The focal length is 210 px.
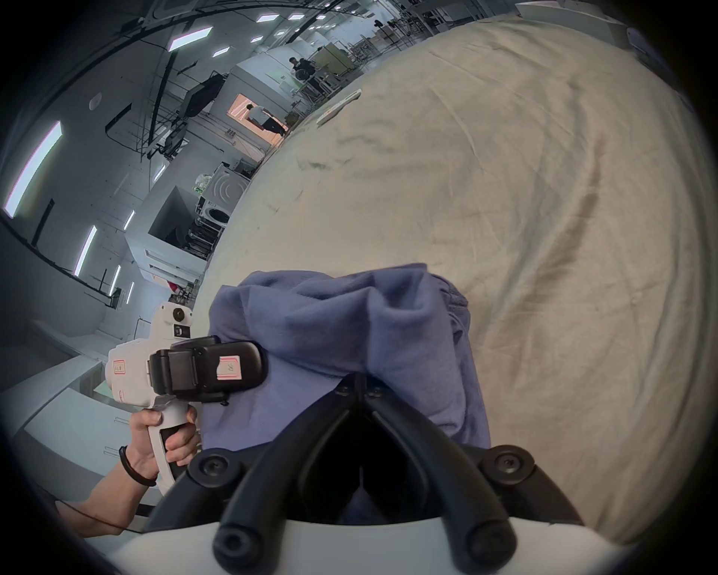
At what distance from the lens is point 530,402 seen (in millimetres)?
63

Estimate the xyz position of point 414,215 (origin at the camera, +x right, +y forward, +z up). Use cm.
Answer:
(4.0, 14.2, 5.1)

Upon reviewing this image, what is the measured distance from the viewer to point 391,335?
93mm

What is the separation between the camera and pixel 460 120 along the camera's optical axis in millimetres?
142

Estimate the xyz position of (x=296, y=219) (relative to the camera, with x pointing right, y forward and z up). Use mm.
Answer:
(-86, 278, 95)

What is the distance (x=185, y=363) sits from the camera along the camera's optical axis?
0.431 ft

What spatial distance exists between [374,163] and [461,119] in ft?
0.33

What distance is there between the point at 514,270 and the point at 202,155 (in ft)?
28.14

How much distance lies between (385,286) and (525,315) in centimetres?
7.2

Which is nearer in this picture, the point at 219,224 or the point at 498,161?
the point at 498,161

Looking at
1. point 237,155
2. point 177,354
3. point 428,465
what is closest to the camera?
point 428,465

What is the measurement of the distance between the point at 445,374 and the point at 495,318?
0.04m

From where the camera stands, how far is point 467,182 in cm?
12.1

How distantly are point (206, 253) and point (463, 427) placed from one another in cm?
728.3

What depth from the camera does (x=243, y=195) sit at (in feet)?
3.64

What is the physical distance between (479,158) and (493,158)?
1.0cm

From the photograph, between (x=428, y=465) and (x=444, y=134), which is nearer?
(x=428, y=465)

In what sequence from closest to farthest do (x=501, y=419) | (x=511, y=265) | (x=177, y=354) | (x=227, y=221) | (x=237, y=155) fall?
1. (x=501, y=419)
2. (x=511, y=265)
3. (x=177, y=354)
4. (x=227, y=221)
5. (x=237, y=155)

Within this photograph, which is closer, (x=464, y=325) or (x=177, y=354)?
(x=464, y=325)

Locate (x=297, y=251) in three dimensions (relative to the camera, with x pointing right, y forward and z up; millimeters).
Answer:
(-70, 237, 42)

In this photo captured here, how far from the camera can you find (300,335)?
0.394ft

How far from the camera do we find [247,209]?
26.22 inches

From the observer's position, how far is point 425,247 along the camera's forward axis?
0.419 ft
